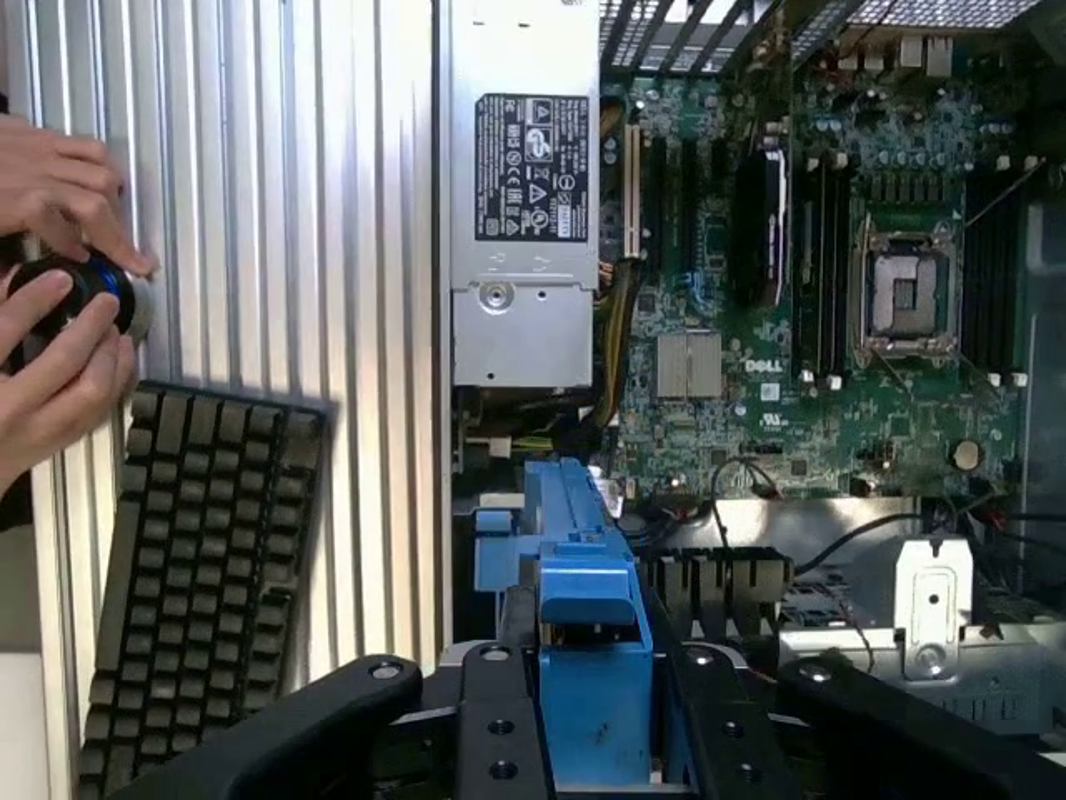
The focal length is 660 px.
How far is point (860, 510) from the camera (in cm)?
47.7
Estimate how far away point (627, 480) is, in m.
0.453
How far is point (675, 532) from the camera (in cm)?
46.4
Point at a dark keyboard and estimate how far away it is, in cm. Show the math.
Position in the image: (212, 517)
Edges: (106, 588), (290, 616)
Size in pixels = sqrt((290 - 106)**2 + (616 - 588)**2) = 186 px
True size ~ 12.0 cm
Depth = focal length * true size / size in pixels = 660 * 12.0 / 186 = 42.6 cm
